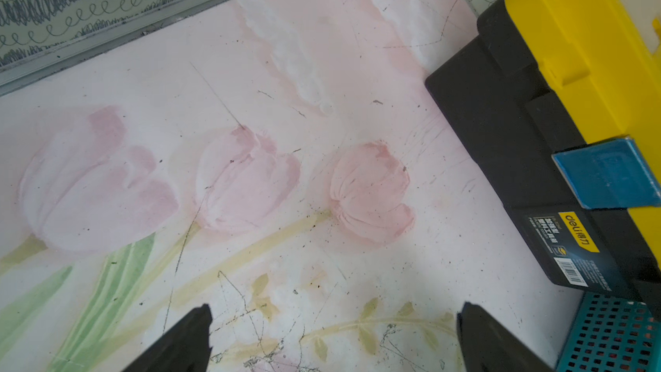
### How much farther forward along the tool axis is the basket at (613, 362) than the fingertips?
About 11.3 centimeters

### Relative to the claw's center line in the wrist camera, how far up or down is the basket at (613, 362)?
Down 22.7 centimeters

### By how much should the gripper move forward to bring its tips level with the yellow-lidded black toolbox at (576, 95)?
About 16.3 centimeters

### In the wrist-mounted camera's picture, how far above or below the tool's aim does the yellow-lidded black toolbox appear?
Up 4.2 centimeters

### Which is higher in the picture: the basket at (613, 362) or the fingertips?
The fingertips

